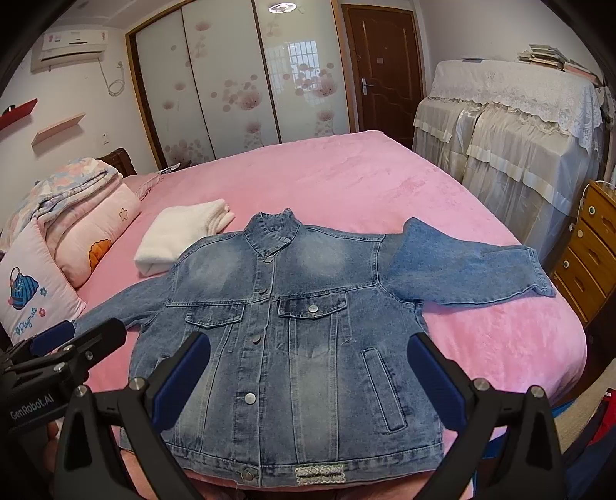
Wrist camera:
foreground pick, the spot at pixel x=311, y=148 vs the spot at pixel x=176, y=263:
The spot at pixel x=176, y=263.
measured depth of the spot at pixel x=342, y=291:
424 mm.
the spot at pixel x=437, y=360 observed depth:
82 mm.
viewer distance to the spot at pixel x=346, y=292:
423 mm.
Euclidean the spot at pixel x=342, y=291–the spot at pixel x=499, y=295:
316 mm.
